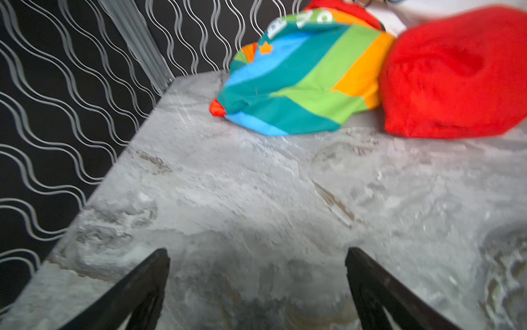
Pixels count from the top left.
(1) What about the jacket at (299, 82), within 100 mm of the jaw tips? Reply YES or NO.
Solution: NO
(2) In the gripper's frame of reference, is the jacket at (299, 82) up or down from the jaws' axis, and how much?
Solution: up by 60 mm
